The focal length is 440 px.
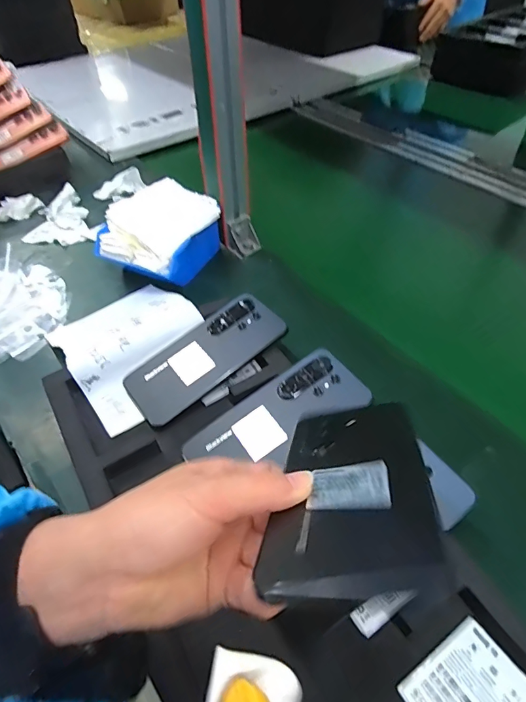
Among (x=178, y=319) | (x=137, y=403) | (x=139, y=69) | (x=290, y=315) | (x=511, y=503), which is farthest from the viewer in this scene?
(x=139, y=69)

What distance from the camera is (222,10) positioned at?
1.462 ft

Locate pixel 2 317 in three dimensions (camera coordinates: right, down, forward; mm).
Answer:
(-326, -42, 547)

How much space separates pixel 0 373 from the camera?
50.6 centimetres

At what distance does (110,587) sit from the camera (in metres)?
0.192

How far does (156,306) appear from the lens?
0.508 m

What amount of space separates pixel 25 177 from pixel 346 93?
857mm

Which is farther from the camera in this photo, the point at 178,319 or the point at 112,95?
the point at 112,95

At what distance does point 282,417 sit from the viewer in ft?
1.313

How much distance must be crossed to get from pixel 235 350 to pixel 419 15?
4.949 feet

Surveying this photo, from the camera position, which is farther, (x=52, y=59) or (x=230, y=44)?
(x=52, y=59)

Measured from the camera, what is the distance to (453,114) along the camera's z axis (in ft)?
4.027

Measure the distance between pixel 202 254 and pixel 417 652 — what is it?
474 mm

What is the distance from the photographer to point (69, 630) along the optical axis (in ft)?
0.658

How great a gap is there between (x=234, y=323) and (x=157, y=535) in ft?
0.981

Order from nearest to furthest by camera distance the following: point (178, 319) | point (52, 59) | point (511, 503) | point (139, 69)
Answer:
1. point (511, 503)
2. point (178, 319)
3. point (52, 59)
4. point (139, 69)

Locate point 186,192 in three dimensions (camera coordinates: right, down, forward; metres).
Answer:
(-0.104, -0.216, 0.599)

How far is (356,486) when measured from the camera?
0.725 ft

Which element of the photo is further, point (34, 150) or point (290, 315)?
point (34, 150)

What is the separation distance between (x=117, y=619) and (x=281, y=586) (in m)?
0.083

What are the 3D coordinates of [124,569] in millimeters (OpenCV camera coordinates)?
(-61, 95, 192)

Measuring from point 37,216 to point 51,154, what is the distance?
14.8cm

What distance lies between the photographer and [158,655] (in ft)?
0.787
